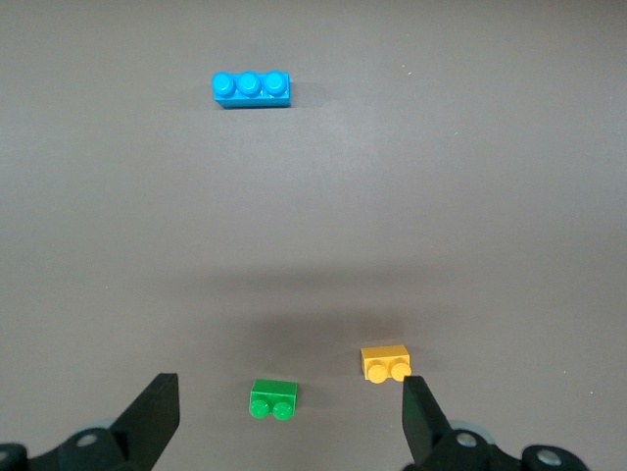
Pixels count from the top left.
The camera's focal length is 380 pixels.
What is the distance between the camera and the green brick at (273, 399)?
(a) 12 inches
(b) 20 inches
(c) 34 inches
(d) 57 inches
b
Any idea how far the yellow block at (384, 364) is from the green brick at (273, 399)?
(a) 4 inches
(b) 6 inches
b
Please tell me the depth of the spot at (452, 318) as seen from the camera.
(a) 21 inches
(b) 45 inches
a
How far away does the spot at (120, 360) sit from the point where this was shot?
(a) 13 inches
(b) 22 inches
b
What is the depth value of the yellow block at (384, 364)?
(a) 41 inches
(b) 20 inches
(c) 29 inches
b
Tell me how far into the scene the spot at (460, 74) sits, measured from the camera.
(a) 33 inches
(b) 91 inches
(c) 55 inches
(d) 20 inches
d
Along the viewing direction, how far away is the spot at (160, 176)?
(a) 29 inches
(b) 20 inches
b
